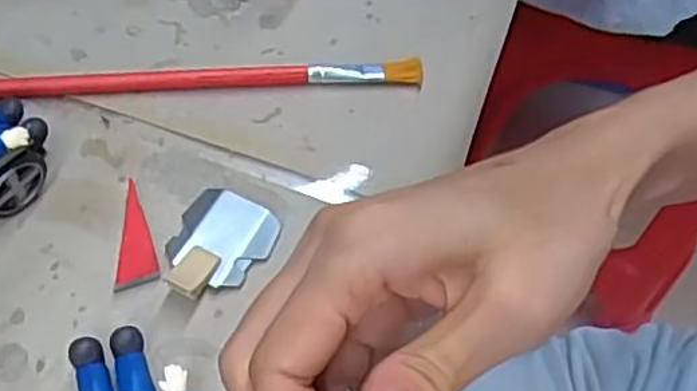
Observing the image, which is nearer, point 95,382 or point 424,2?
point 95,382

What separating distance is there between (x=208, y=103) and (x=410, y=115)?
0.085 meters

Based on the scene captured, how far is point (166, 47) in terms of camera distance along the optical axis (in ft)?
1.142

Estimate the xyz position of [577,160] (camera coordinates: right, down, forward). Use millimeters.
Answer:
(65, -10, 233)

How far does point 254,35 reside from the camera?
0.359 metres

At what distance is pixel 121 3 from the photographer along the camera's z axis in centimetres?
36.1

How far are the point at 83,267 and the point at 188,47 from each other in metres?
0.119

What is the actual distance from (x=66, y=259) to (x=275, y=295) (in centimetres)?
9.8

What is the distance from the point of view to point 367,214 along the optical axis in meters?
0.208

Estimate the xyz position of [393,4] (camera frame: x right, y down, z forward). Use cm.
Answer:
(2.1, -9.0, 38.2)

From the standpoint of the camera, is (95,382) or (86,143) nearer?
(95,382)

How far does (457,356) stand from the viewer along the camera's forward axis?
201 mm

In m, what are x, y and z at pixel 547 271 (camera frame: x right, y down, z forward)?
(0.050, 0.019, 0.204)

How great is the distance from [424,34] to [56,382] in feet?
0.731

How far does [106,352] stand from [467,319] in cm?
12.0

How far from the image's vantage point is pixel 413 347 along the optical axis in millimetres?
208

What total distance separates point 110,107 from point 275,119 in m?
0.068

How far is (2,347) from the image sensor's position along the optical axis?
10.15 inches

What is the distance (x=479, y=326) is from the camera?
200 millimetres

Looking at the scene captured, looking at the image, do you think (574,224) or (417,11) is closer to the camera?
(574,224)

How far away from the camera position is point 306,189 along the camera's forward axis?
312mm

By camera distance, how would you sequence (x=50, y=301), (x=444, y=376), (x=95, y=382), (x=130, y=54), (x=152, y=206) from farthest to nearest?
(x=130, y=54)
(x=152, y=206)
(x=50, y=301)
(x=95, y=382)
(x=444, y=376)

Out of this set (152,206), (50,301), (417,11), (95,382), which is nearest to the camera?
(95,382)
